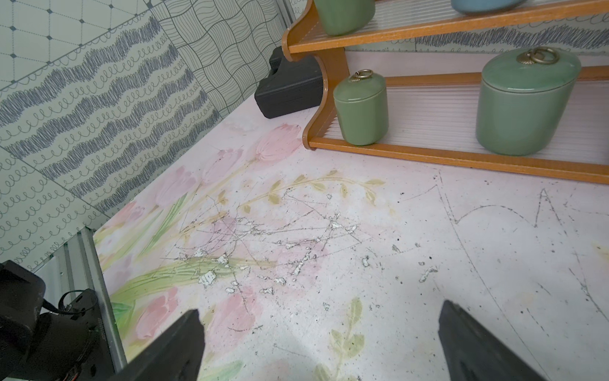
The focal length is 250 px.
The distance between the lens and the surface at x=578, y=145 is 259 mm.
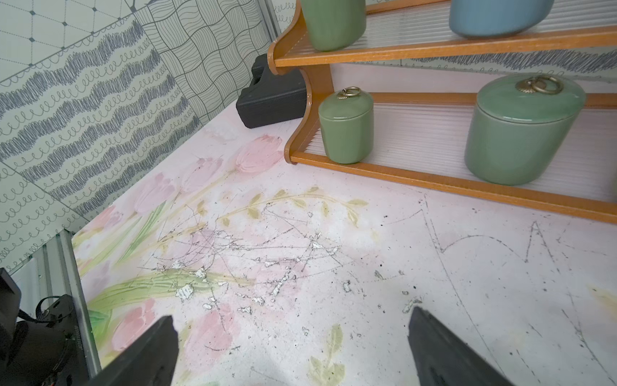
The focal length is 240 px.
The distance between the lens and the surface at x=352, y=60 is 284 mm.
